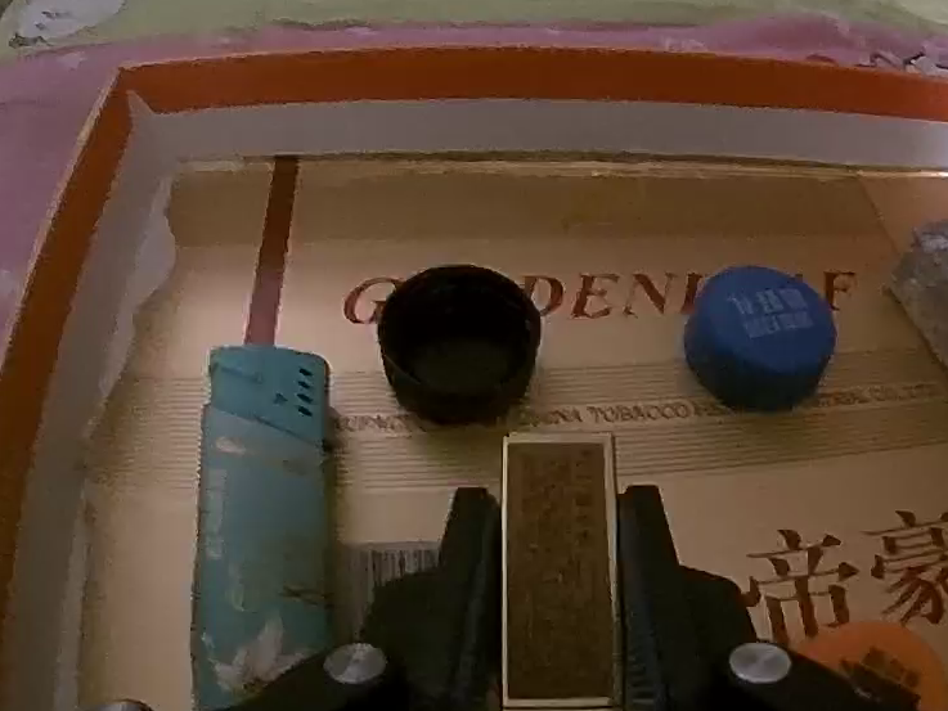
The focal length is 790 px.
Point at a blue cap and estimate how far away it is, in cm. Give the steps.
Pixel: (762, 336)
Edge pixels: (688, 313), (828, 366)
Size in pixels = sqrt((828 - 688)^2 + (366 - 313)^2) = 150 px
True size: about 2.9 cm
Distance from the camera = focal length * true size / size in pixels = 790 * 2.9 / 150 = 15.3 cm
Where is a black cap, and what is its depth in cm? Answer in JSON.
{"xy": [459, 342], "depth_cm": 14.8}
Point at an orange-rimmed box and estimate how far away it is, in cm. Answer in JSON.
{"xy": [32, 336], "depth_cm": 11.7}
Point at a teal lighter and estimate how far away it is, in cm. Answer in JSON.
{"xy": [260, 516], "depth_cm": 11.5}
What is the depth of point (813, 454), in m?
0.148
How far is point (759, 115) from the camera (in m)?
0.187
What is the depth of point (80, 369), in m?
0.132
